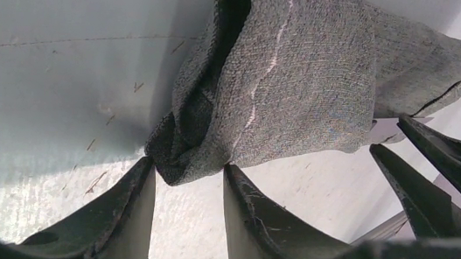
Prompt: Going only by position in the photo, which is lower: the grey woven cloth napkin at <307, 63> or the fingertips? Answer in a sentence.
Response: In the photo, the fingertips appear lower than the grey woven cloth napkin at <307, 63>.

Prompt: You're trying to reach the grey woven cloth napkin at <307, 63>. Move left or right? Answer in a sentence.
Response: Relative to the end effector, the grey woven cloth napkin at <307, 63> falls on the right.

